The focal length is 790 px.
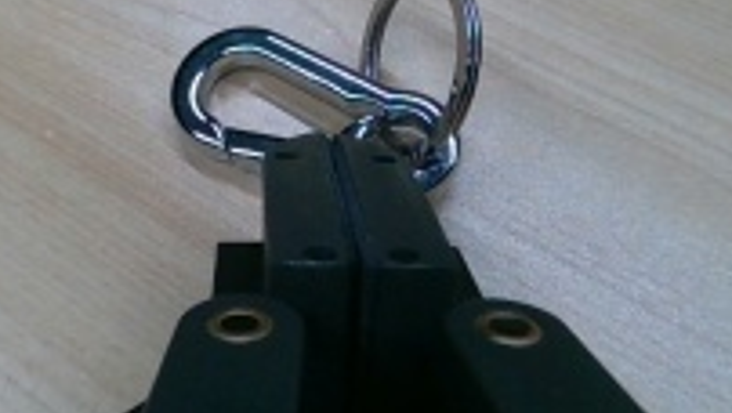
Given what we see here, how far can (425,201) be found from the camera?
0.291ft

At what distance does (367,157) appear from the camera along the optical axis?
0.321ft

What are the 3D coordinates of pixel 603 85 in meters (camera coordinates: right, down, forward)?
(0.038, -0.020, 0.135)

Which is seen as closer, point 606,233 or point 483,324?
point 483,324

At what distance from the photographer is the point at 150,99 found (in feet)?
0.431

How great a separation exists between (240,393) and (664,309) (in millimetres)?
76

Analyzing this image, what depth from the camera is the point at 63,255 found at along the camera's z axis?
119 millimetres

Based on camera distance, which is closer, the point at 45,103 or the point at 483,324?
the point at 483,324

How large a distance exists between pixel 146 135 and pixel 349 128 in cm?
3.8

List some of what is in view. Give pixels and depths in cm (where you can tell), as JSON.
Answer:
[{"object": "split key ring", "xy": [425, 27]}, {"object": "silver carabiner", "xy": [277, 96], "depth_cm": 13.2}]

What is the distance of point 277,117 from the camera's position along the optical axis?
13.0cm

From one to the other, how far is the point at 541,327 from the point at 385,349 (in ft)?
0.048

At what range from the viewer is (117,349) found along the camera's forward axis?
0.113m

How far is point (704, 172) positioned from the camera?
0.128 metres

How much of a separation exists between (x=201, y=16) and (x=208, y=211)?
0.128 ft

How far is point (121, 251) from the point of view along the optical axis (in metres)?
0.120

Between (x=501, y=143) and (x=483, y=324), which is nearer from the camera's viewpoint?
(x=483, y=324)

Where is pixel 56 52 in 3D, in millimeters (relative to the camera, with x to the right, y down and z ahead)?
(-56, -28, 135)
